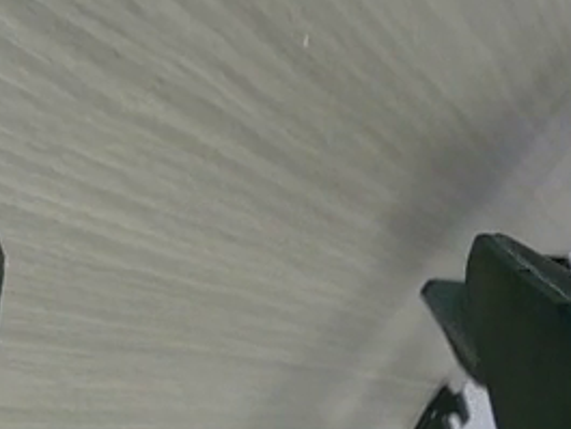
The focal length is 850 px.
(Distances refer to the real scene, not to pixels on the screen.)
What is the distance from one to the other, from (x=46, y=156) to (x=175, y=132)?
5.7 cm

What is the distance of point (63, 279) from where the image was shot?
1.104 ft

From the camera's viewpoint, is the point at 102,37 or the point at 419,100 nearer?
the point at 102,37

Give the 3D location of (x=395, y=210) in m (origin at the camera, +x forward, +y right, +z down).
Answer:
(0.511, 0.065, -0.003)

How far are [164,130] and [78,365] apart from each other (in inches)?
4.78

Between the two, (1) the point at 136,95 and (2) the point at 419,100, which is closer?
(1) the point at 136,95

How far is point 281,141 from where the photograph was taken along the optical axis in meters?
0.386

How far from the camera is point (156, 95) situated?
31.2 centimetres

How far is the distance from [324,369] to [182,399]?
0.462 ft

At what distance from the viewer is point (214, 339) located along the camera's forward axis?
0.451 m

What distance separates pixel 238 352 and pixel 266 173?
12.8 centimetres

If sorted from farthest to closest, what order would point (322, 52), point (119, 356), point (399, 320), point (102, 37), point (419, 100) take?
point (399, 320), point (419, 100), point (119, 356), point (322, 52), point (102, 37)

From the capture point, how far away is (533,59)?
524mm

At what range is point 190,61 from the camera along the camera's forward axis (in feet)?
1.025

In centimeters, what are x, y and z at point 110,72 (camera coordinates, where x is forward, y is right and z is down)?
(28.9, -6.1, -4.9)

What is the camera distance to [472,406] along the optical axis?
36.61 inches

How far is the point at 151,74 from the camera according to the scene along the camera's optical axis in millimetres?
303

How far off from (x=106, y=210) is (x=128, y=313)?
69mm

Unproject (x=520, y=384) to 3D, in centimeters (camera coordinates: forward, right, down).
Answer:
(12.7, 3.4, 2.5)

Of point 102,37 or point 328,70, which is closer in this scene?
point 102,37

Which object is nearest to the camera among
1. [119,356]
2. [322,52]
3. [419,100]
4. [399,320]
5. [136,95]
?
[136,95]

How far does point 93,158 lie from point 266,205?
11.8 centimetres

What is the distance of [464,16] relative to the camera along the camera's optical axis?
434mm
